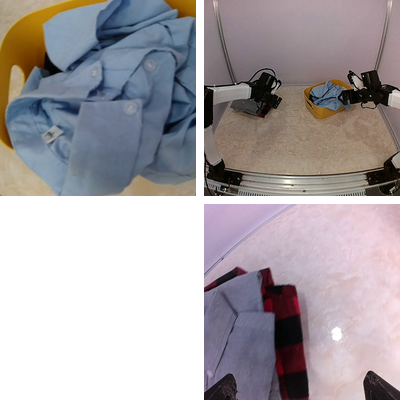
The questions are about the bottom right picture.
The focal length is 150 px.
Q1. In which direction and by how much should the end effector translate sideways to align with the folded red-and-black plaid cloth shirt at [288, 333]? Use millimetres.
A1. 13 to the left

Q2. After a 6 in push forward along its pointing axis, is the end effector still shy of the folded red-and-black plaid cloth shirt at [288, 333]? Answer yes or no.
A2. no

